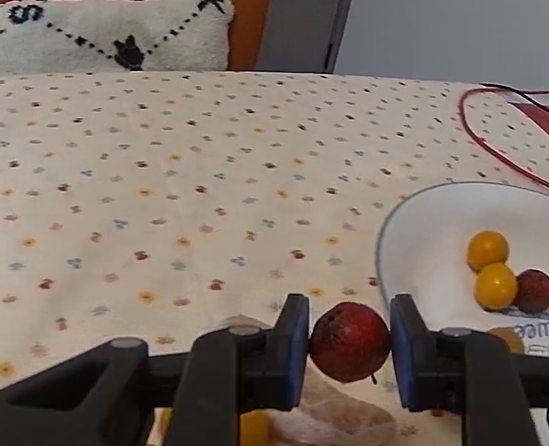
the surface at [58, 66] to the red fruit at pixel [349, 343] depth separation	53.6 cm
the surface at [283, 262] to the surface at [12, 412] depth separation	23.1 cm
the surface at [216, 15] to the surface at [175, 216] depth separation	46.2 cm
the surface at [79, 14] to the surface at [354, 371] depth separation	55.7 cm
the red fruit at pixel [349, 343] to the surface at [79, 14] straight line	70.7 cm
